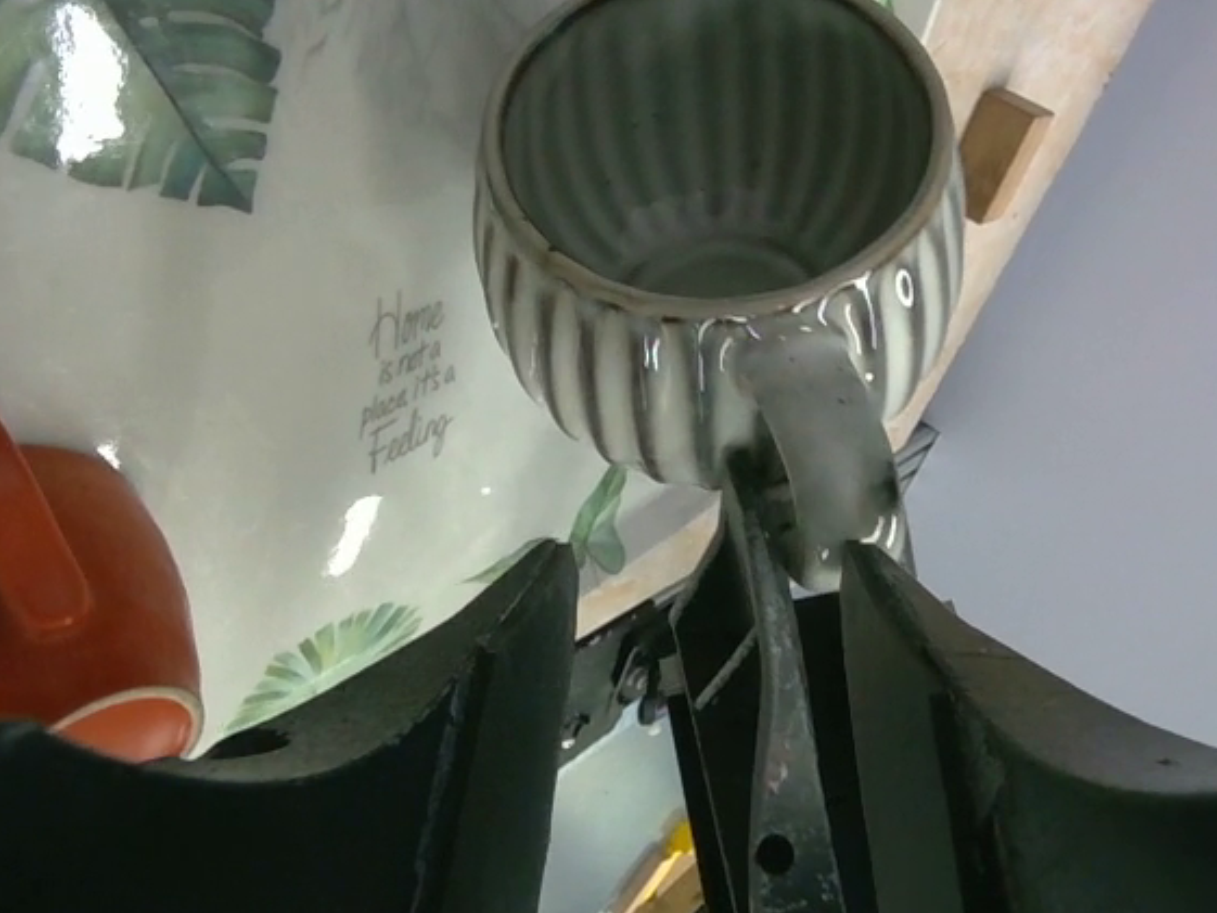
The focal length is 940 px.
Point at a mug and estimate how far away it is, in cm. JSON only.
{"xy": [721, 194], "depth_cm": 21.4}
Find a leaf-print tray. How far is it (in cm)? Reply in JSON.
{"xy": [126, 124], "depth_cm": 16.0}
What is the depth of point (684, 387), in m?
0.160
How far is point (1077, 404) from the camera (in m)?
0.748
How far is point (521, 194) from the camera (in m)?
0.176
